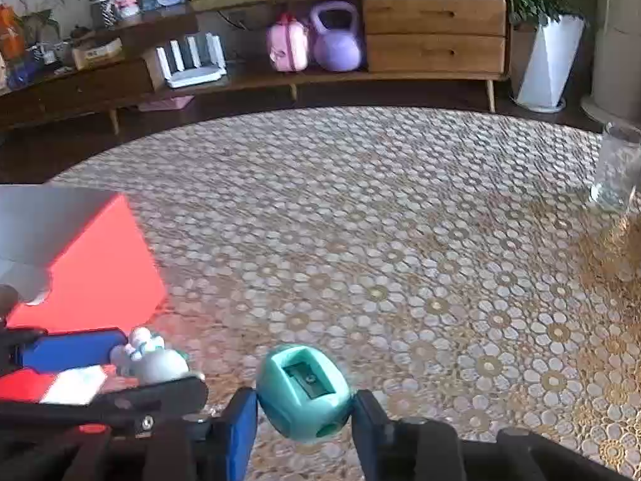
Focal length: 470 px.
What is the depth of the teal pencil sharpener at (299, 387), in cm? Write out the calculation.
Physical span ≈ 3.3 cm
Edges: (273, 349), (332, 436)
Apparent span = √((332 - 273)² + (436 - 349)²) = 105 px
Depth = focal length · physical span / apparent span = 470 · 3.3 / 105 = 14.8 cm
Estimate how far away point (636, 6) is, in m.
1.094
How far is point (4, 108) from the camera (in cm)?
177.5
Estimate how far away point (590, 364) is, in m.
0.293
